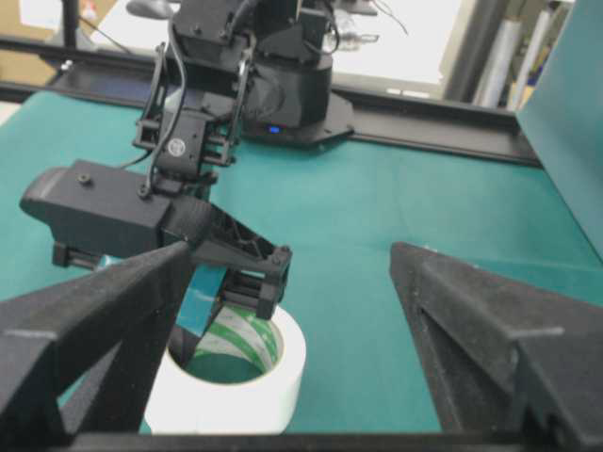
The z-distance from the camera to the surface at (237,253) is 34.6 cm.
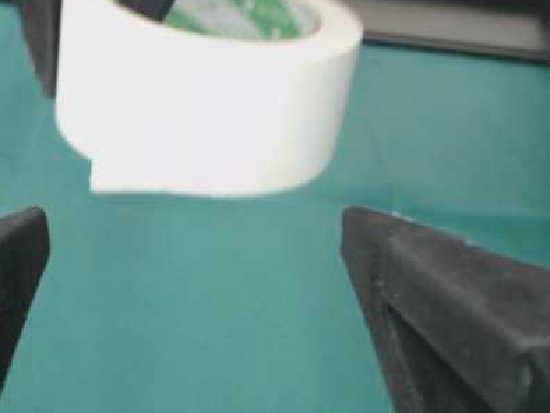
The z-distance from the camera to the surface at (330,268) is 59.9 cm.
